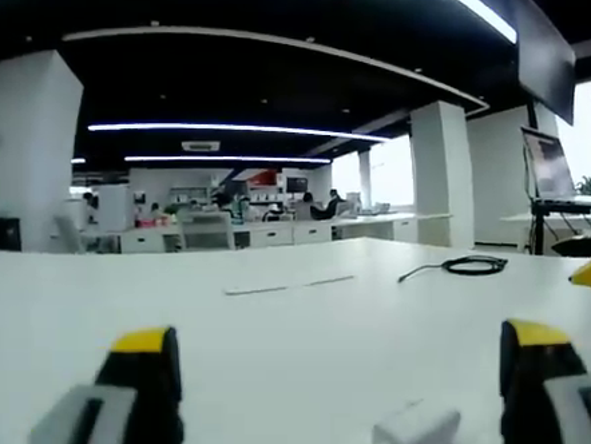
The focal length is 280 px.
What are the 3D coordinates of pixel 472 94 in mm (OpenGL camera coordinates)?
(2920, 2120, -3661)

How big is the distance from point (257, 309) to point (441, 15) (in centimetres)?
309.6

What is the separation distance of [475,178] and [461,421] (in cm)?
582.0

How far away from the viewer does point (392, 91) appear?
3.900 metres

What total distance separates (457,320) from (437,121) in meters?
4.662

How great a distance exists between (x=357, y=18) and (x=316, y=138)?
147.60 inches

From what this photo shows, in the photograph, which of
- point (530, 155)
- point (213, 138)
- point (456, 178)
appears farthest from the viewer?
point (213, 138)

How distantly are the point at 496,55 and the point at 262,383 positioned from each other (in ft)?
13.600

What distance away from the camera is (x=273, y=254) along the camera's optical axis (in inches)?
39.56

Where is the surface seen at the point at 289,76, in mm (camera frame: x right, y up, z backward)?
(-129, 1941, -3443)

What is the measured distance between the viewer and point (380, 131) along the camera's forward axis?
220.98 inches

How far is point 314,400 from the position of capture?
8.08 inches

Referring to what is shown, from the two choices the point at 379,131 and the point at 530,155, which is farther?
the point at 379,131

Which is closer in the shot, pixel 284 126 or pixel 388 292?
pixel 388 292

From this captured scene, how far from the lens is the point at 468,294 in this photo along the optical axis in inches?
15.84

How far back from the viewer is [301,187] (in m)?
5.814

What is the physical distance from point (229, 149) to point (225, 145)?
0.544 ft

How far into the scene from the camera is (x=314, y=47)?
2.607 metres

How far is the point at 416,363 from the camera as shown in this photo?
0.789 feet

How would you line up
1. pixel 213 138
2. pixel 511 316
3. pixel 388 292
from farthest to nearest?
pixel 213 138, pixel 388 292, pixel 511 316

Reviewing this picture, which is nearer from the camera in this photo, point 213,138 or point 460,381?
point 460,381

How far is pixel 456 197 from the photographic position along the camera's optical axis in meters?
4.013

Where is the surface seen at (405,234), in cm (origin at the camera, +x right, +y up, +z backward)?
(129.8, -16.5, -315.6)
